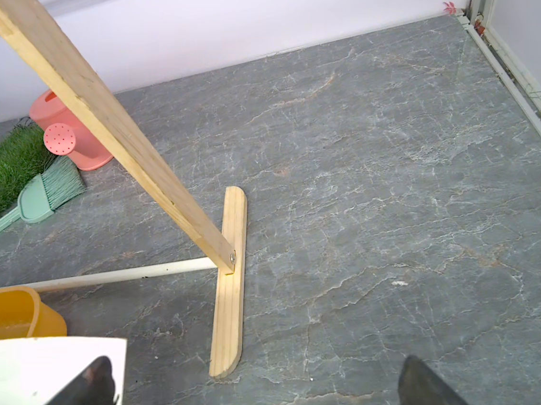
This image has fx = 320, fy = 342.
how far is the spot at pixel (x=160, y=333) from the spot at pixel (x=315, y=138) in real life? Approx. 0.329 metres
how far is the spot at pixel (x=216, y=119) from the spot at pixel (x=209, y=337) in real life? Approx. 0.362 metres
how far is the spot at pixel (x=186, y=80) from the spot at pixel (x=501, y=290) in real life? Approx. 0.628 metres
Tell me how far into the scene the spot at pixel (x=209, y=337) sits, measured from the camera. Approx. 0.350 metres
